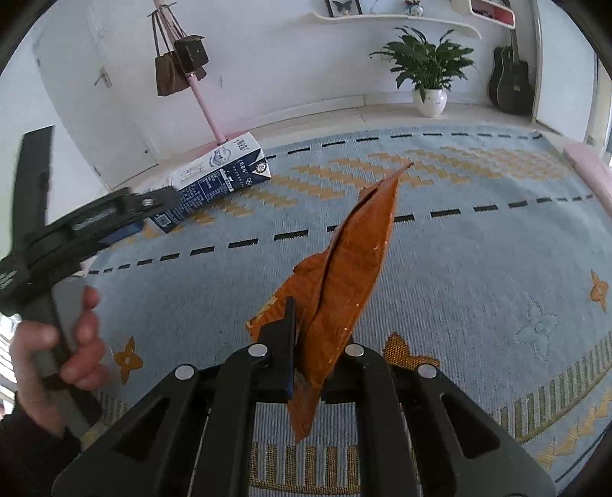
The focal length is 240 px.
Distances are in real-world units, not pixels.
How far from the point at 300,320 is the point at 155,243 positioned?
0.665 ft

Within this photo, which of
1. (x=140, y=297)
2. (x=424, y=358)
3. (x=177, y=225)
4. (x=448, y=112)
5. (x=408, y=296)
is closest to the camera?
(x=424, y=358)

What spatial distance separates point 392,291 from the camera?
0.427 ft

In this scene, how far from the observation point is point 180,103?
1.182 m

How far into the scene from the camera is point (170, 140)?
4.585 ft

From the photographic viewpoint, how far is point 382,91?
1.154m

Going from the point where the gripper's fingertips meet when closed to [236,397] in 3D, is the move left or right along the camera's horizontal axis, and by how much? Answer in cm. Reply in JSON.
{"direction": "left", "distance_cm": 2.0}

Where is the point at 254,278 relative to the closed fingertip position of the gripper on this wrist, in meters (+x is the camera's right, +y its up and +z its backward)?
(-0.036, 0.016, -0.031)

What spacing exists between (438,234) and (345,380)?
0.121 meters

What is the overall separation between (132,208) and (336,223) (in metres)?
0.139

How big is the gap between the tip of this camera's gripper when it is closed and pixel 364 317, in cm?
3.2

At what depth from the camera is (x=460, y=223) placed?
5.68 inches

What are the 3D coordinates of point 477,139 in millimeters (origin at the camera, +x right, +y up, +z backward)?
(205, 130, -203)

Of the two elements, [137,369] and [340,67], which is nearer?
[137,369]

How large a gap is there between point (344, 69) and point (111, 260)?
1427 millimetres

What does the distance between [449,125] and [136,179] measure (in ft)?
6.935

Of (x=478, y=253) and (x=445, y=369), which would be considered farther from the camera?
(x=478, y=253)

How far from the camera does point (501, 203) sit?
0.472 ft

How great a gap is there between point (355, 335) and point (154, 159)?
200.8 cm

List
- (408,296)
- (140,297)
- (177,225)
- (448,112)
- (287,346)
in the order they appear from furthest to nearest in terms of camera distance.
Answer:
(448,112) > (177,225) > (140,297) > (408,296) > (287,346)

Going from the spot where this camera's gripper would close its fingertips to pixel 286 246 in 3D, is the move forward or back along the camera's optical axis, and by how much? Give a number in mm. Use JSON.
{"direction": "forward", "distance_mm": 41}

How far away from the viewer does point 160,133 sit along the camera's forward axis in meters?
1.335

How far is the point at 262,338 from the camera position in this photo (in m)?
0.087

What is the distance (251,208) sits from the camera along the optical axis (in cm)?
20.7

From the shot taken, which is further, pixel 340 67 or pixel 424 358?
pixel 340 67

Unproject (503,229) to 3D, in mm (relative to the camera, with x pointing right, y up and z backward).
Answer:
(149, 14, -130)

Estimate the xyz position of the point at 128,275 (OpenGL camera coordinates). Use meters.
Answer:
(-0.189, -0.030, -0.199)
